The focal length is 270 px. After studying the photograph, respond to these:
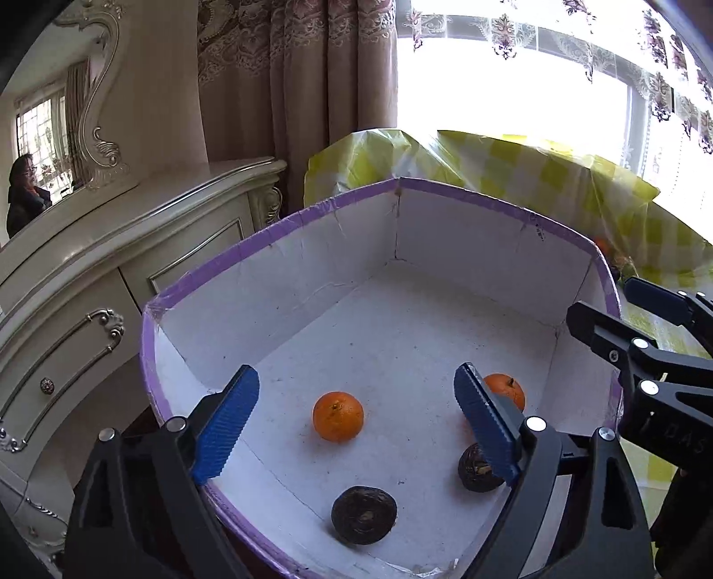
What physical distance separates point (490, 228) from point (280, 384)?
10.71 inches

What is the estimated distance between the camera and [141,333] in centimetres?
11.9

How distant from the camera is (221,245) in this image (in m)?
0.451

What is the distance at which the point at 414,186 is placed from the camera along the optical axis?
0.304 metres

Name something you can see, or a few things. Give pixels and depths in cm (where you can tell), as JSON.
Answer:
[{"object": "white cardboard box", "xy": [312, 276], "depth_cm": 27.2}, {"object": "cream dresser", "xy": [112, 267]}]

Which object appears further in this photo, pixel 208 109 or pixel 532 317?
pixel 208 109

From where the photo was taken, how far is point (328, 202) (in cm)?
25.3

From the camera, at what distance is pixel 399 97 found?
0.435 m

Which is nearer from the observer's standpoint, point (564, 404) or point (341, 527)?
point (341, 527)

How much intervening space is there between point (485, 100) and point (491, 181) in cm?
20.3

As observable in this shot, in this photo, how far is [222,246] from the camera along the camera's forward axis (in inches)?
17.85

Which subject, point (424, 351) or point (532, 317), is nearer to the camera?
point (424, 351)

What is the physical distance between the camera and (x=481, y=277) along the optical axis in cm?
31.0

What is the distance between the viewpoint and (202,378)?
0.199m

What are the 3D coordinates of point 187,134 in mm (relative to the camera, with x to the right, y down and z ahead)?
(-529, -500, 622)

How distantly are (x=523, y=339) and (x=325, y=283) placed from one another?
224 mm

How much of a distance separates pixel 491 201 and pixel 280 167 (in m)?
0.394

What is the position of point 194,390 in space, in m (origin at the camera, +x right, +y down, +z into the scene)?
(-0.121, 0.070, 0.169)
